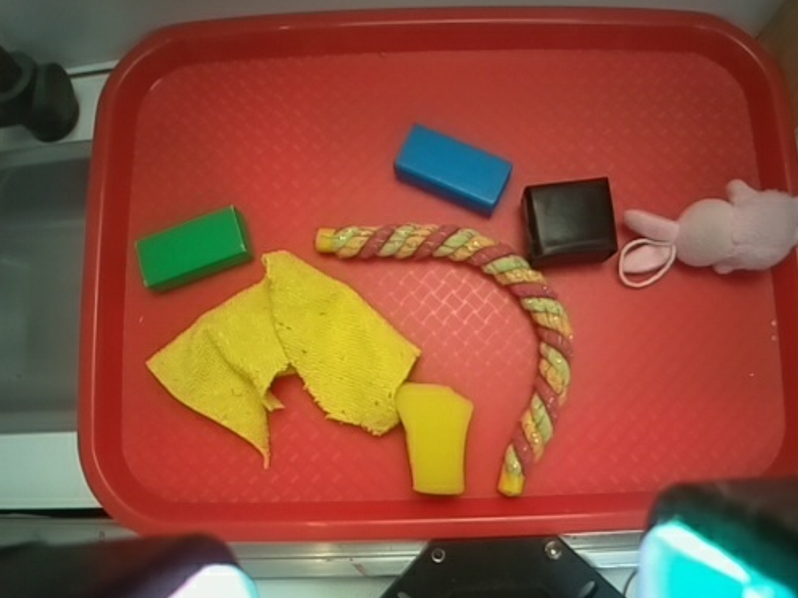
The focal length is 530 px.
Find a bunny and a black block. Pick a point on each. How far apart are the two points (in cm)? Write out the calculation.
Bunny: pixel (732, 232), depth: about 28.1 cm
Black block: pixel (569, 220), depth: about 28.6 cm
Offset across the image: about 8.8 cm
Depth offset = 28.6 - 28.1 = 0.5 cm
Total distance = sqrt(offset across the image^2 + depth offset^2) = sqrt(8.8^2 + 0.5^2) = 8.8 cm
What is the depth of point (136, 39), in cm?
30.5
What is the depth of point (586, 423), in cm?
29.6
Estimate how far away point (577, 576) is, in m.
0.27
